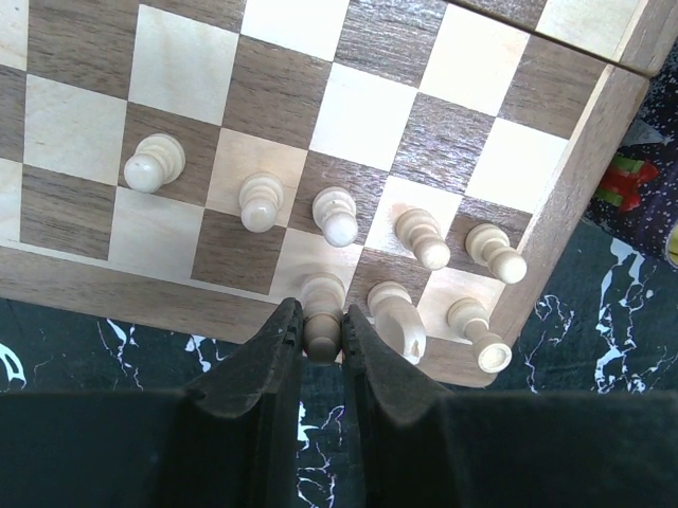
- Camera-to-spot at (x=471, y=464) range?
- From where the picture was taken, the spot at (x=471, y=464) is about 1.2 inches away.
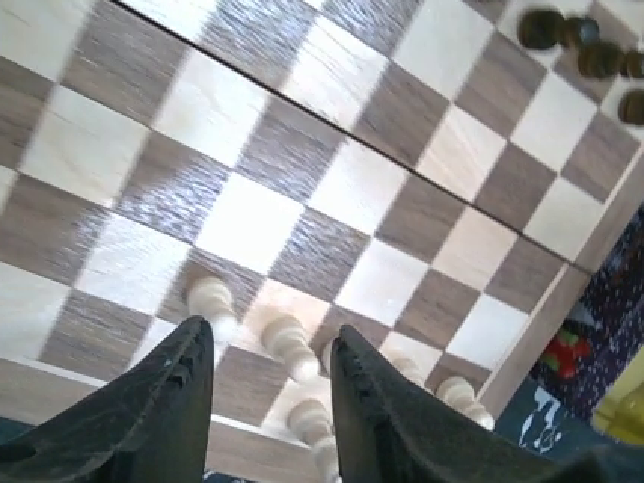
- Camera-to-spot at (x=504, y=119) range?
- From where the picture was taken, the spot at (x=504, y=119) is about 9.9 inches away.
